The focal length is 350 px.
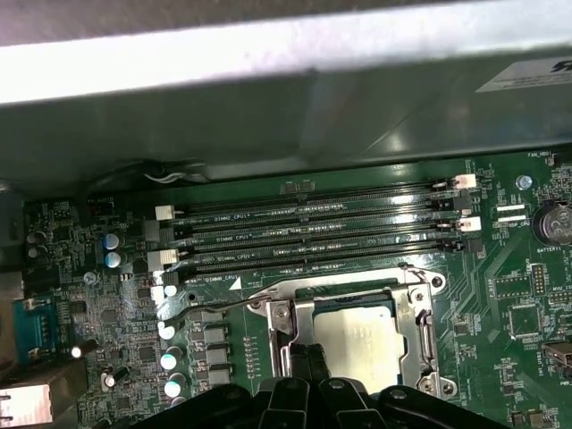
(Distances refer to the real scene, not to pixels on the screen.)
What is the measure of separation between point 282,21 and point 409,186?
0.161 meters

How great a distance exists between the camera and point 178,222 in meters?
0.175

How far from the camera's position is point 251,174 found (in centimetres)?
18.4

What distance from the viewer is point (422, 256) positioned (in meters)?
0.182

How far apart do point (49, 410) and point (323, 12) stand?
7.41 inches

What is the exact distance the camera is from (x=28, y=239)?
17.3cm

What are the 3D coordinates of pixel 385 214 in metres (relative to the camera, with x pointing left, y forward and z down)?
(-0.051, 0.181, -0.002)

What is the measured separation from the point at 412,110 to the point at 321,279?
0.105m

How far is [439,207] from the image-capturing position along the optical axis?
179 mm

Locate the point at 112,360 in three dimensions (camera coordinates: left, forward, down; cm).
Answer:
(8.9, 17.9, 7.3)

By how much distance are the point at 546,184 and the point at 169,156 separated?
189mm

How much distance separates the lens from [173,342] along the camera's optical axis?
17.9 centimetres

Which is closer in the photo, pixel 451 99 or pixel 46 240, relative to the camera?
pixel 451 99

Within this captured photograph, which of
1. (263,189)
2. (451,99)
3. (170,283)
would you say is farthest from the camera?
(263,189)

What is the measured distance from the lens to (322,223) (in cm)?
18.1

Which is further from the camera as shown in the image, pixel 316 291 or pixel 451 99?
pixel 316 291

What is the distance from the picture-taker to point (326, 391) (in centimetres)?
10.8

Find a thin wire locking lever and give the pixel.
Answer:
(212,307)
